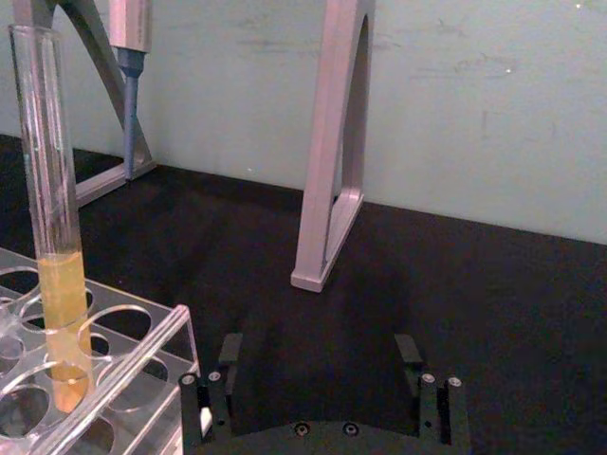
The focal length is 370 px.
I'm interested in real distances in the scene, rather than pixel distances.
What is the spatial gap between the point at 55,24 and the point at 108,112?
0.386 ft

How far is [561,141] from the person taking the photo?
1.133ft

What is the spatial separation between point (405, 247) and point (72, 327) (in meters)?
0.272

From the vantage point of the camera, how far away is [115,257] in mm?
326

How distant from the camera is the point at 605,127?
0.330 metres

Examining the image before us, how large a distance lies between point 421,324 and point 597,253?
0.218m

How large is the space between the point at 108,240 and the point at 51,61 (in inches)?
9.02

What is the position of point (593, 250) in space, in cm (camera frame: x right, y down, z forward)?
(28.1, 2.2, 35.6)

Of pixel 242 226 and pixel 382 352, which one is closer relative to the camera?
pixel 382 352

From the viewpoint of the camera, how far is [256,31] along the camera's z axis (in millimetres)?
393

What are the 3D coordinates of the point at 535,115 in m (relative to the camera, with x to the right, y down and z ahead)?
(0.217, -0.105, 0.343)

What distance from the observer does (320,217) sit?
0.277 meters

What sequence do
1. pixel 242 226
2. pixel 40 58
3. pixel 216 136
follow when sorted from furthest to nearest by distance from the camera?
pixel 216 136 > pixel 242 226 > pixel 40 58

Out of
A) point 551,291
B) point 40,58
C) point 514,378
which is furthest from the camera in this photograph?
point 551,291

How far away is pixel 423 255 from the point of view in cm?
34.1

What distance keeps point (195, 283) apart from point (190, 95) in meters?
0.261

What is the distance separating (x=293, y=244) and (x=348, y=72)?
0.163 m

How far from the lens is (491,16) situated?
321mm

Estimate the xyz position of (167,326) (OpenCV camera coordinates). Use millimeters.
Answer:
(-59, 43, 163)

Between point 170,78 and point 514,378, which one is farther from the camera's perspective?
point 170,78

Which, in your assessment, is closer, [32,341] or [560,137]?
[32,341]

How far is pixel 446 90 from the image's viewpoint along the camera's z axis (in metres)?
0.357

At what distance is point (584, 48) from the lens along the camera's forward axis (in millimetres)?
311
